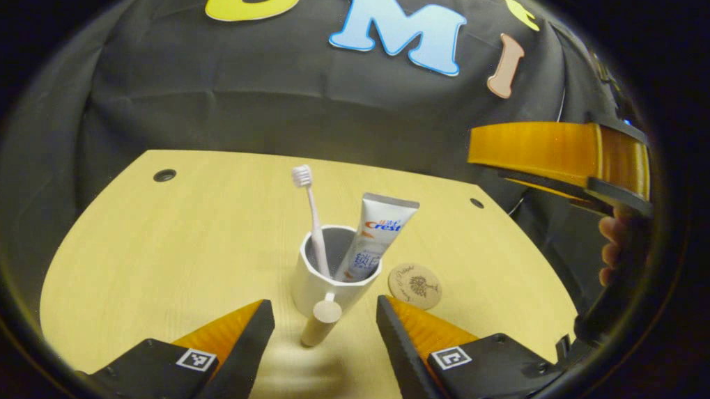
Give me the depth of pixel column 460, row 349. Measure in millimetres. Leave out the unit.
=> 65
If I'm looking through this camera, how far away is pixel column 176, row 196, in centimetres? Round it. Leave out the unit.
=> 33
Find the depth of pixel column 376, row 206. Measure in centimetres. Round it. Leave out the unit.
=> 19
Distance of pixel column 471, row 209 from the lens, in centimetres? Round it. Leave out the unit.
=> 62
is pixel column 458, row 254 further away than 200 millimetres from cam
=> Yes
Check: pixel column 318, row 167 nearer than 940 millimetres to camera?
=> Yes
